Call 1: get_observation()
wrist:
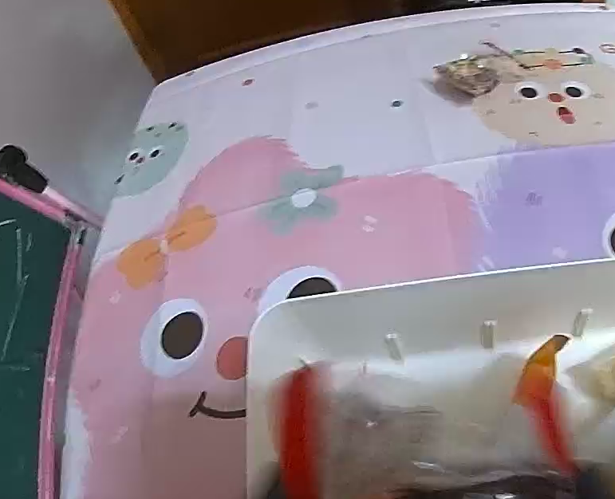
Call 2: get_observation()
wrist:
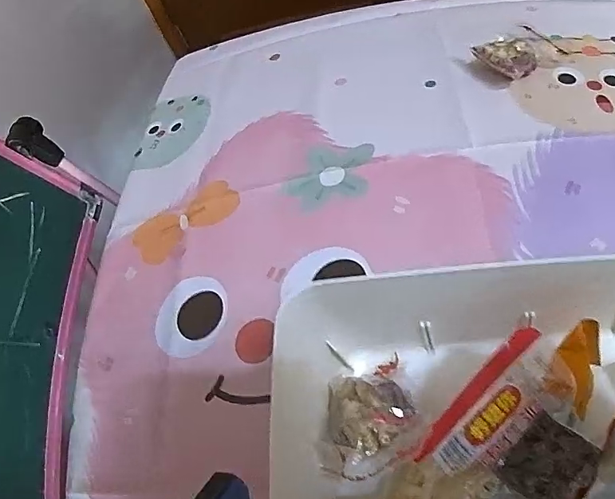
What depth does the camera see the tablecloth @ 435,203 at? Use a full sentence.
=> The distance from the camera to the tablecloth @ 435,203 is 35.6 centimetres.
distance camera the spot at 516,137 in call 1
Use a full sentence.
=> Seen from the camera, the spot at 516,137 in call 1 lies at a depth of 39.3 centimetres.
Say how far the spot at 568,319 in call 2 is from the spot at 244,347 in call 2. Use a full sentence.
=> The distance of the spot at 568,319 in call 2 from the spot at 244,347 in call 2 is about 21.7 centimetres.
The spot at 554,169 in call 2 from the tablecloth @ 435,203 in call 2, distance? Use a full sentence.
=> Measured in 3D, the distance from the spot at 554,169 in call 2 to the tablecloth @ 435,203 in call 2 is 9.7 centimetres.
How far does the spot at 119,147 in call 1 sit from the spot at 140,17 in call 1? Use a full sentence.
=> The direct distance between the spot at 140,17 in call 1 and the spot at 119,147 in call 1 works out to 46.8 centimetres.
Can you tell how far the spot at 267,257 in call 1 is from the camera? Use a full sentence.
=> Measured from the camera, the spot at 267,257 in call 1 is 40.0 centimetres away.
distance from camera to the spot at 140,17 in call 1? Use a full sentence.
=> The spot at 140,17 in call 1 appears at a camera distance of 148.3 centimetres.
